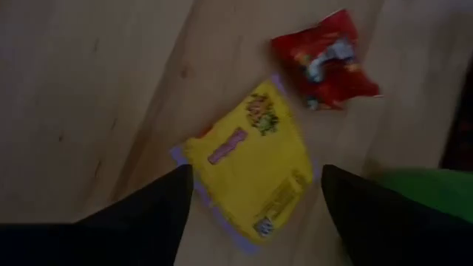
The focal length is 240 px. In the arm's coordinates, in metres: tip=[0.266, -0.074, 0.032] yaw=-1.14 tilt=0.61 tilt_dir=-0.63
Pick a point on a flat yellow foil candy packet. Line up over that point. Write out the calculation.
Flat yellow foil candy packet: pixel (250, 175)
Going straight down, the gripper lands at: (237, 169)
Error right in the image ≈ 0.007 m
Error up in the image ≈ -0.004 m
Image right, in the arm's axes = (cos(yaw), sin(yaw)) = (cos(-1.14), sin(-1.14)) = (0.418, -0.909)
Image up, in the arm's axes = (-sin(yaw), cos(yaw)) = (0.909, 0.418)
Move = error right × image right + error up × image up = 0.007 × (0.418, -0.909) + (-0.004) × (0.909, 0.418) = (-0.001, -0.008) m
Goal = tip + move = (0.266, -0.074) + (-0.001, -0.008) = (0.265, -0.082) m
Distance to move = √((-0.001)² + (-0.008)²) = 0.008 m
Lined up before moving (within 0.02 m)? 0.008 < 0.02, so yes
